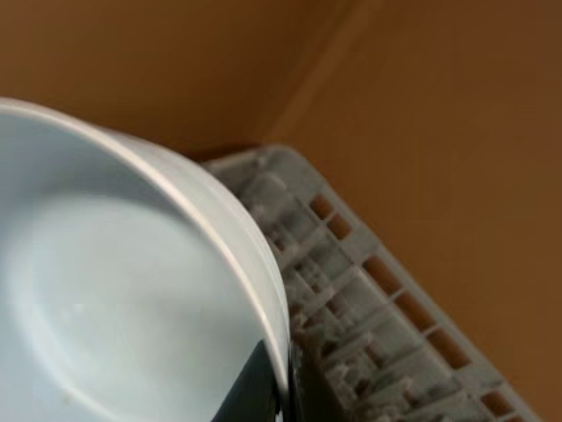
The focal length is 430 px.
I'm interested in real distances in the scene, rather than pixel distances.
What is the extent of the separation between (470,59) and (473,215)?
0.558 feet

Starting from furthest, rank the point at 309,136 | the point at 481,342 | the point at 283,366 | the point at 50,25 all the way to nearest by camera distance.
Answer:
the point at 309,136, the point at 481,342, the point at 50,25, the point at 283,366

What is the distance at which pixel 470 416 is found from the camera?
1.552 ft

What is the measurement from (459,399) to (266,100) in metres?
0.425

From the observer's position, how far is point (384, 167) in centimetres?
52.3

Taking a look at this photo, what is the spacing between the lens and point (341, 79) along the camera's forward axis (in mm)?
534

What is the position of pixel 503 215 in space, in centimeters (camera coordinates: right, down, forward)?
(24.1, 0.5, 45.9)

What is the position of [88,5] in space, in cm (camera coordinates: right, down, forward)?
(-13.6, -14.6, 29.6)

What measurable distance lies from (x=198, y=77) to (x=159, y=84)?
4.7 centimetres

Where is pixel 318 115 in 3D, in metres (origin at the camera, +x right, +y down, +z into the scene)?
(0.050, -0.126, 0.560)

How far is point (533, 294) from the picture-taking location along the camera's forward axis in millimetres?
456

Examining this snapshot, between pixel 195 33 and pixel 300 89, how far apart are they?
0.655ft

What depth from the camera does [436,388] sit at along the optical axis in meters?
0.482

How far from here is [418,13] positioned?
18.55 inches

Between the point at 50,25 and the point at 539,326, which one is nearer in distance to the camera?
the point at 50,25

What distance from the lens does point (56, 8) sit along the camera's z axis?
0.926ft

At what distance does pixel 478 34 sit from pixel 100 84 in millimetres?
382

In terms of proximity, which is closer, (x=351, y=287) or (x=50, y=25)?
(x=50, y=25)

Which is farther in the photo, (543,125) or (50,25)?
(543,125)

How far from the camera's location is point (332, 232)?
0.480 metres

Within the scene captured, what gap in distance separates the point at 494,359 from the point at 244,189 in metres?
0.346

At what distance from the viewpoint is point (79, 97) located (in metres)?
0.360

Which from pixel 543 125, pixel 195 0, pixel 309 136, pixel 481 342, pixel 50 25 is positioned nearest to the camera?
pixel 50 25
